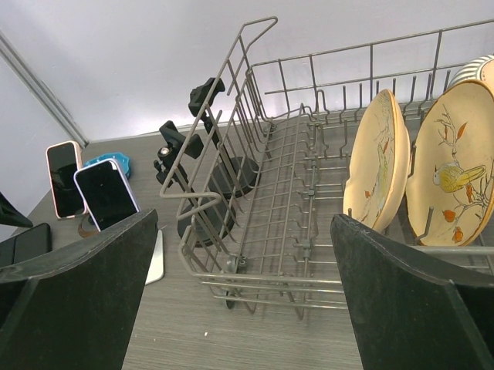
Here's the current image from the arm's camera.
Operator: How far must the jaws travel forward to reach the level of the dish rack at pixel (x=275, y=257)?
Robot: Around 5.3 in forward.
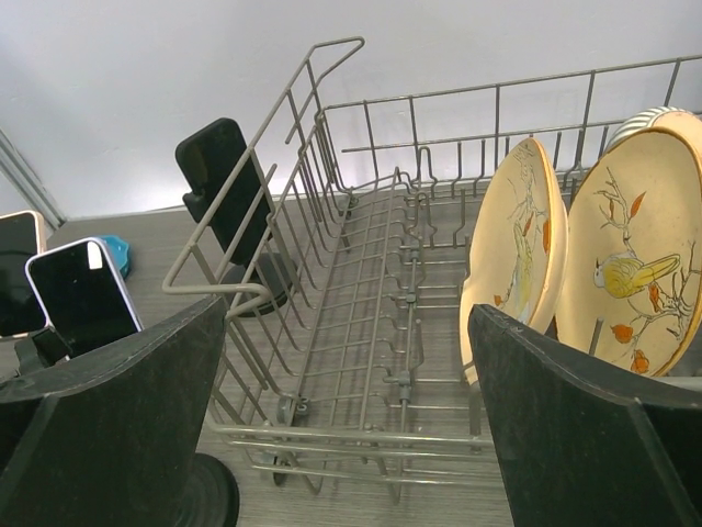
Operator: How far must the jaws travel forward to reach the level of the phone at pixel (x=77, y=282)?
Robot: Around 6.5 in forward.
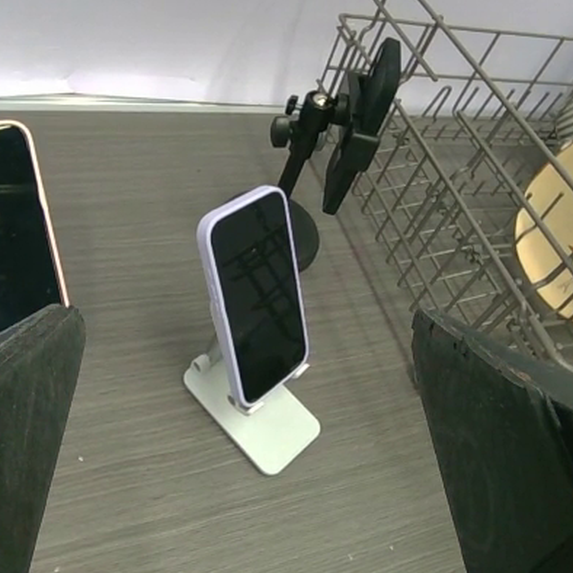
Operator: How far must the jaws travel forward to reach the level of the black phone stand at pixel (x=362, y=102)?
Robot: Around 11.8 in forward.
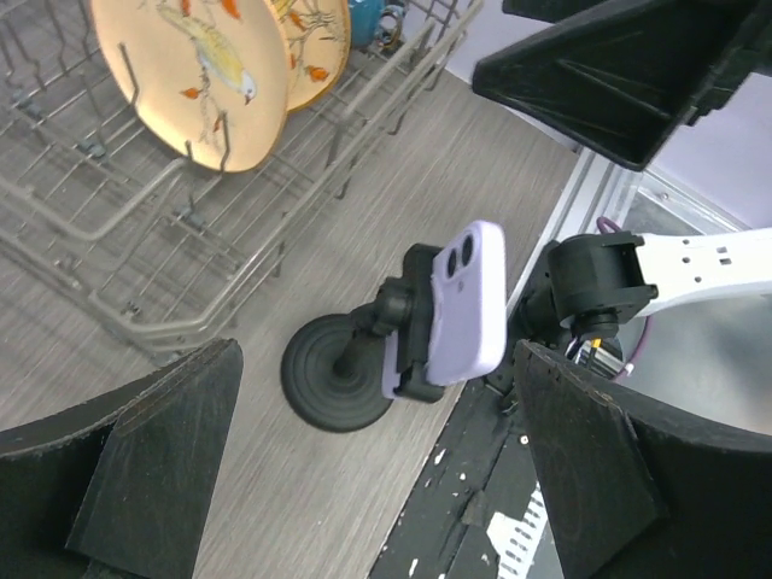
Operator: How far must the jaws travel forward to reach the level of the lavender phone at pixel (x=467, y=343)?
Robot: Around 1.7 in forward.
